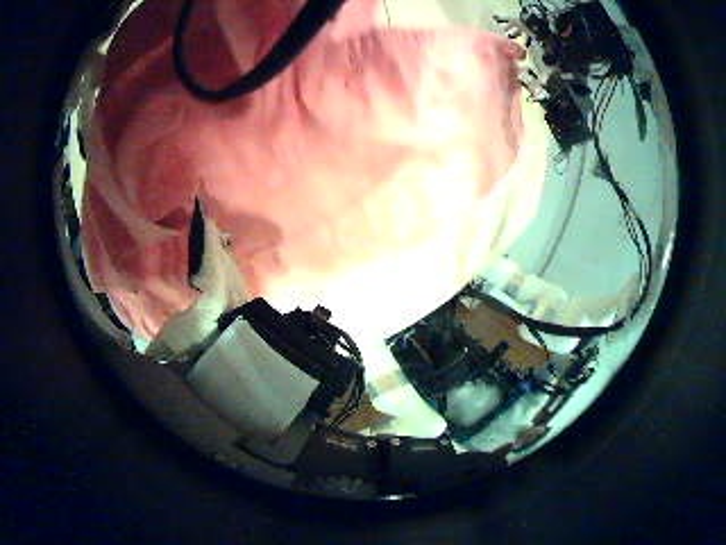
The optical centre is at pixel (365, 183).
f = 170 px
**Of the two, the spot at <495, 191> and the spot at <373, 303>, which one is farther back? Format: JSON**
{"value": "spot at <495, 191>"}

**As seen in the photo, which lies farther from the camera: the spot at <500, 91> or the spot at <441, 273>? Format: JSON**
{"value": "spot at <441, 273>"}

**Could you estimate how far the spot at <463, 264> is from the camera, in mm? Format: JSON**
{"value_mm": 320}

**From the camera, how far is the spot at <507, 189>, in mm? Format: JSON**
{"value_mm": 312}

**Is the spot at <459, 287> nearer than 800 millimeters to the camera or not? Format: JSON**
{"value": true}

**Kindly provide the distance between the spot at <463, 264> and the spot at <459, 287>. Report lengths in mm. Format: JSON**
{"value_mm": 97}

